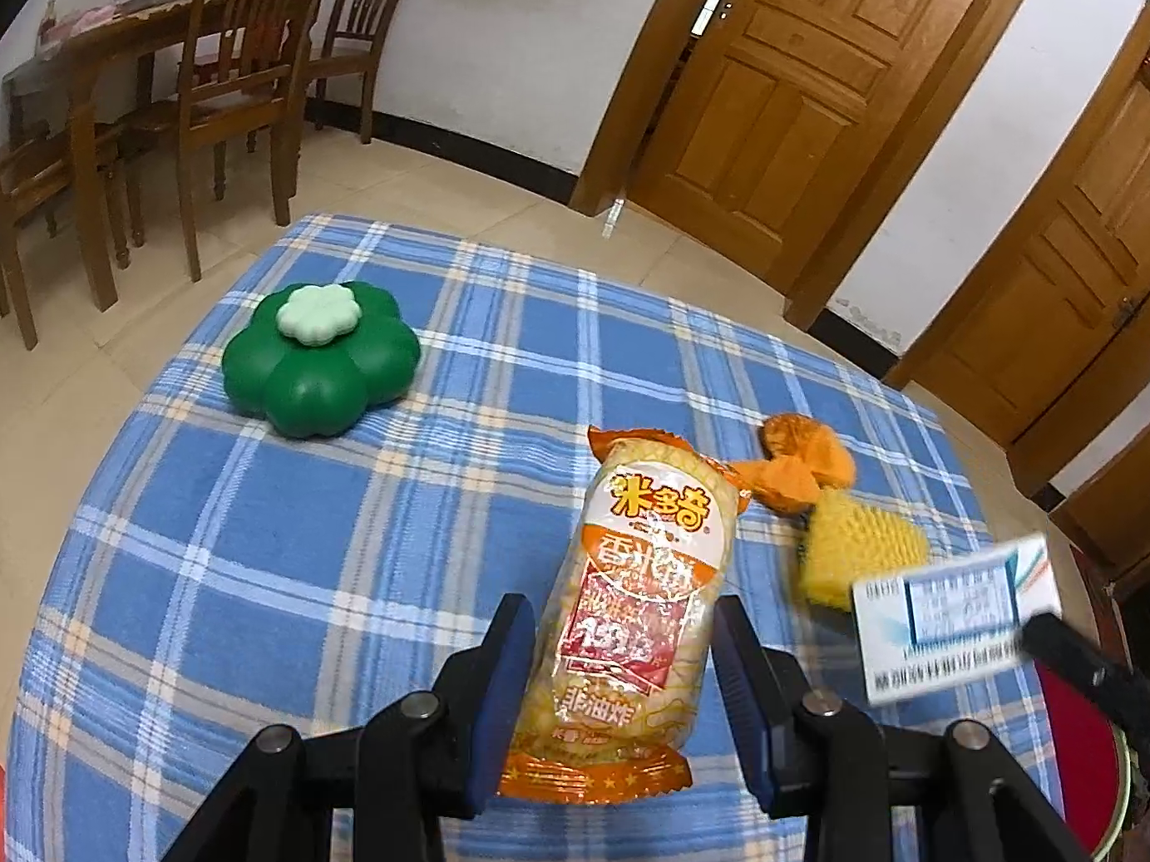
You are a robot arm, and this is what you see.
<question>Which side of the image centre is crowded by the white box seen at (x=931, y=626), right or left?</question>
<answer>right</answer>
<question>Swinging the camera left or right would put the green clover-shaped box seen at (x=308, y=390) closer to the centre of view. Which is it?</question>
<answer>left</answer>
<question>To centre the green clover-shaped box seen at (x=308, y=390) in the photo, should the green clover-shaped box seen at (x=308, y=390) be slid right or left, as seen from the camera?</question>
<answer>right</answer>
